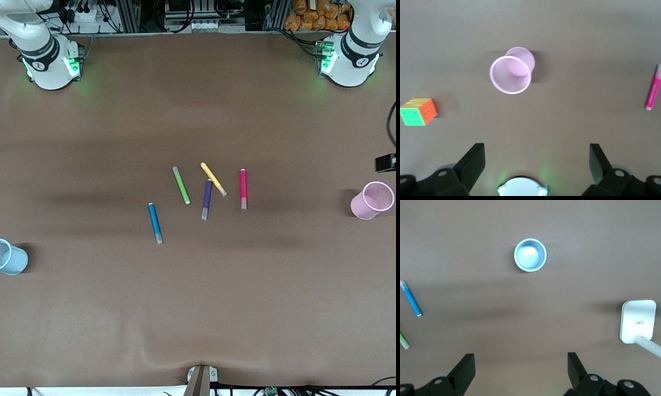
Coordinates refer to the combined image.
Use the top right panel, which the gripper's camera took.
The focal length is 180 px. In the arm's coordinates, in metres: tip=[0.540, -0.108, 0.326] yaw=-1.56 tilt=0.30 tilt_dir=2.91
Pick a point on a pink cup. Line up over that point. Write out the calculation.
Pink cup: at (511, 71)
Where the gripper would land: (553, 64)
Error right in the picture ≈ -0.113 m
Error up in the picture ≈ -0.016 m
Picture right, in the arm's axes = (cos(yaw), sin(yaw)) = (cos(-1.56), sin(-1.56)) = (0.011, -1.000)
Picture up, in the arm's axes = (-sin(yaw), cos(yaw)) = (1.000, 0.011)
Move = error right × picture right + error up × picture up = -0.113 × (0.011, -1.000) + (-0.016) × (1.000, 0.011) = (-0.017, 0.113) m
New position = tip + move = (0.540, -0.108) + (-0.017, 0.113) = (0.523, 0.005) m
Length of the move = √((-0.017)² + 0.113²) = 0.114 m
Lined up already (within 0.02 m)? 0.114 ≥ 0.02, so no
